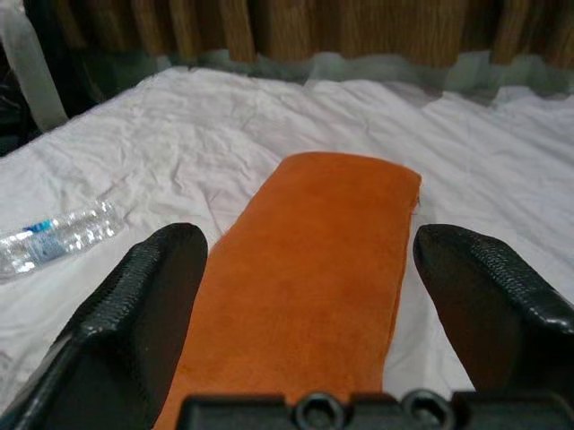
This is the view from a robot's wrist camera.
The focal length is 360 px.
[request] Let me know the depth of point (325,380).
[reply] 25.9 centimetres
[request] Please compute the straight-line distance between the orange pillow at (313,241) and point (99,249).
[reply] 35.0 centimetres
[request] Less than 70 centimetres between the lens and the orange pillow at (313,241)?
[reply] yes
